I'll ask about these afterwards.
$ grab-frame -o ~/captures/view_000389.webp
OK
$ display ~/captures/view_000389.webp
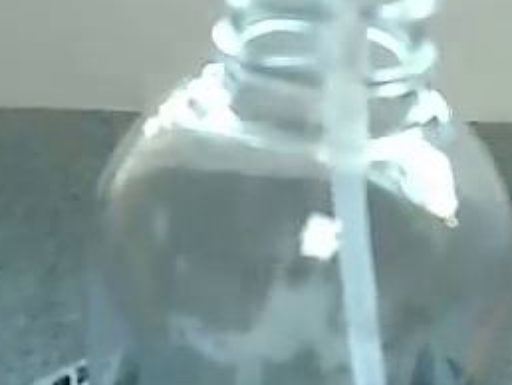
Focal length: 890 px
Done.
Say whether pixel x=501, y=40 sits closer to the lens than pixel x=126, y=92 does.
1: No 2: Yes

2

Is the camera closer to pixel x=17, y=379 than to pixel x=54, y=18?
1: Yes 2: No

1

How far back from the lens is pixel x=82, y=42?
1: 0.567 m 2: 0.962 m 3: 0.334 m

1

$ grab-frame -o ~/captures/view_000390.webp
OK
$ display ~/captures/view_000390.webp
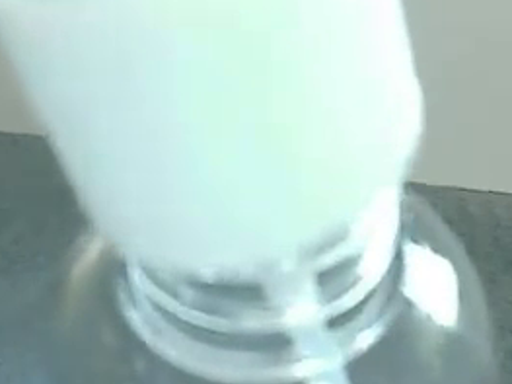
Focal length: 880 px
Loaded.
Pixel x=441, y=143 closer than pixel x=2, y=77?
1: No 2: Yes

2

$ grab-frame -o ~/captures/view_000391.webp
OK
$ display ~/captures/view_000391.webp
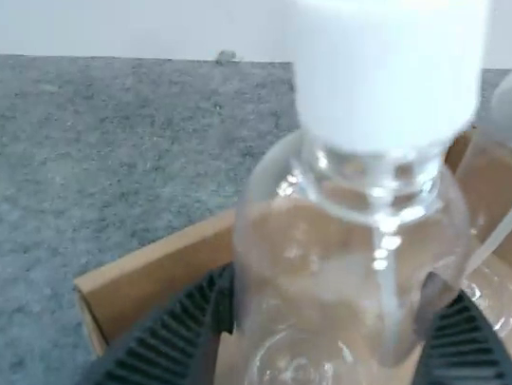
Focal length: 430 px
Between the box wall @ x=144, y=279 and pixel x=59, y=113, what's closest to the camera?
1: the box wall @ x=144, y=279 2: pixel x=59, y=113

1

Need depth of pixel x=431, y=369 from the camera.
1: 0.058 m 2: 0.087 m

2

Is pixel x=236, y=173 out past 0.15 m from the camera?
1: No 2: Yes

2

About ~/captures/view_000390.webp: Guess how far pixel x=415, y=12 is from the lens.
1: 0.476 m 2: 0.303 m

1

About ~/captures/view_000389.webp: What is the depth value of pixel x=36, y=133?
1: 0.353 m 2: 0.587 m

2

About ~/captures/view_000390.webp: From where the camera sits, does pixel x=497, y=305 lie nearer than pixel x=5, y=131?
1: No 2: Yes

2

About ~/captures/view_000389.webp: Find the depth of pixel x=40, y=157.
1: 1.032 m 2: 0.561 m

2

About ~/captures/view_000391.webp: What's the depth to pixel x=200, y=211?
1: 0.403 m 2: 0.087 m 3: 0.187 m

3

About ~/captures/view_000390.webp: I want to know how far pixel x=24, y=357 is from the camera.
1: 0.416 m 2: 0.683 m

1

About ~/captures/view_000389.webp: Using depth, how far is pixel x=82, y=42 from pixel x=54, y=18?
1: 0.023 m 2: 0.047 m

1

